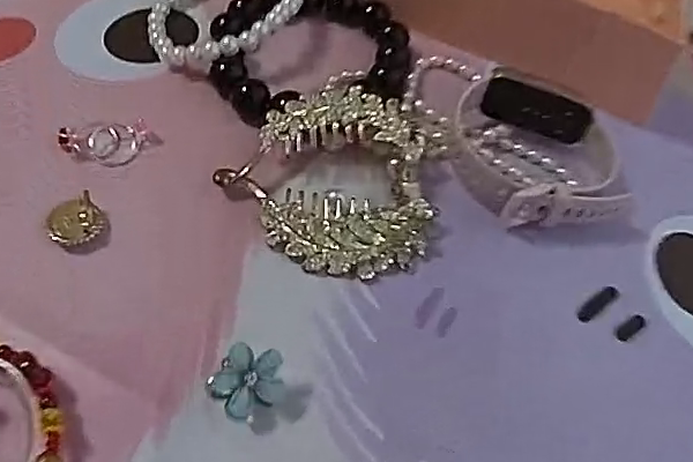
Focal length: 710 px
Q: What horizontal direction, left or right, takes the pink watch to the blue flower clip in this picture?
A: Left.
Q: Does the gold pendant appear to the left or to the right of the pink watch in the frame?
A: Left.
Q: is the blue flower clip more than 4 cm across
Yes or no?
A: No.
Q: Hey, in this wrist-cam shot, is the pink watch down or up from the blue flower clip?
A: Up.
